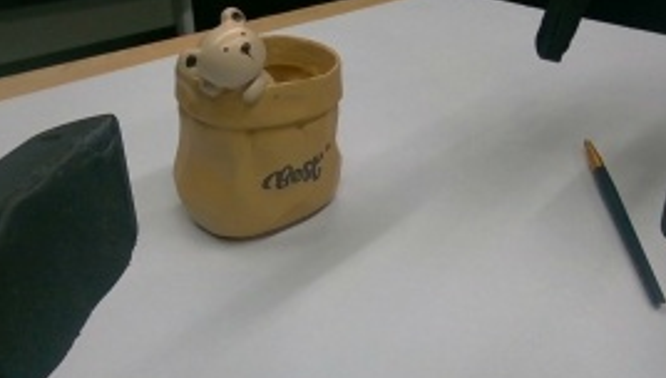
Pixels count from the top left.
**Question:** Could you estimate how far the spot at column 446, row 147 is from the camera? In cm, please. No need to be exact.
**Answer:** 35

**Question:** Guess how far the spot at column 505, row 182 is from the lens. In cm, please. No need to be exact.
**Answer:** 31

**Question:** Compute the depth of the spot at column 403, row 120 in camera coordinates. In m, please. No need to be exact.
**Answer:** 0.38

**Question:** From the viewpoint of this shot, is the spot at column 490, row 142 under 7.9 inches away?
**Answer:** No

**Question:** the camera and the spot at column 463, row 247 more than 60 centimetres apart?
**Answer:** No

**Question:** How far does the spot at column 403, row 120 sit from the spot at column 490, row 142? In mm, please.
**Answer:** 63

